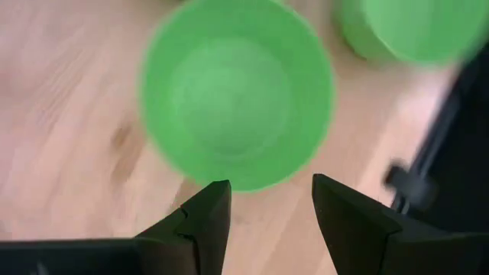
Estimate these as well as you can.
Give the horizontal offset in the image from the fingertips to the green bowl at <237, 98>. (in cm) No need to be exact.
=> left 2
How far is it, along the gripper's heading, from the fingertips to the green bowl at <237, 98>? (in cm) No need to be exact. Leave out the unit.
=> 10
